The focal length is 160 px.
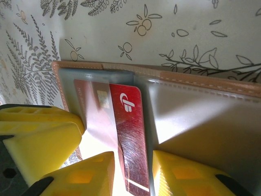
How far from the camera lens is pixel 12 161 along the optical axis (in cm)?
8.2

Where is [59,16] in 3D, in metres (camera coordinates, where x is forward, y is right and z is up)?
(0.112, -0.052, 0.058)

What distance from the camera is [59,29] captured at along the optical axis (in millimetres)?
117

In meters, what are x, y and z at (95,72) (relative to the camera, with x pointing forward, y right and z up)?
(0.096, -0.022, 0.015)

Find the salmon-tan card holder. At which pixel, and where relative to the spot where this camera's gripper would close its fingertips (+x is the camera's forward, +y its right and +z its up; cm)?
(204, 79), offset (-2.7, 2.9, 4.3)

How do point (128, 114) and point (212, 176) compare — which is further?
point (128, 114)

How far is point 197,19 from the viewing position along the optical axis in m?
0.062

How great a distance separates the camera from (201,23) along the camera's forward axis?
62 millimetres

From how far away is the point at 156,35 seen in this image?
0.075 m

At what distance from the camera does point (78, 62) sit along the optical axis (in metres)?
0.117

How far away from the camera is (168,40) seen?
0.072m

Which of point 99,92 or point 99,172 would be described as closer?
point 99,172

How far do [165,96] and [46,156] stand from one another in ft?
0.248

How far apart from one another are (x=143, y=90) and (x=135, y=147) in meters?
0.036

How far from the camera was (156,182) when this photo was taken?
0.081 m

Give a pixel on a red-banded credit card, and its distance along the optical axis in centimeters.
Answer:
[130, 122], 9.1 centimeters

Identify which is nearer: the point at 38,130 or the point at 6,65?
the point at 38,130

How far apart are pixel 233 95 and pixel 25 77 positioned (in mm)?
220
